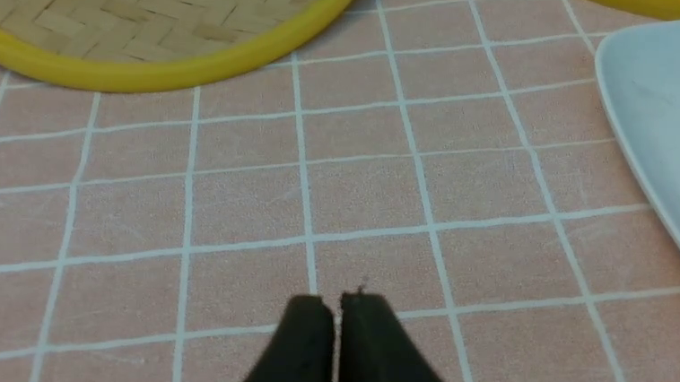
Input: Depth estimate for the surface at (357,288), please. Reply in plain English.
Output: Close to 29.5 centimetres.
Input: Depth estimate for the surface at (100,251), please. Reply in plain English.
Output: Close to 31.1 centimetres.
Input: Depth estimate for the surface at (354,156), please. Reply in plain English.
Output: Close to 34.4 centimetres.
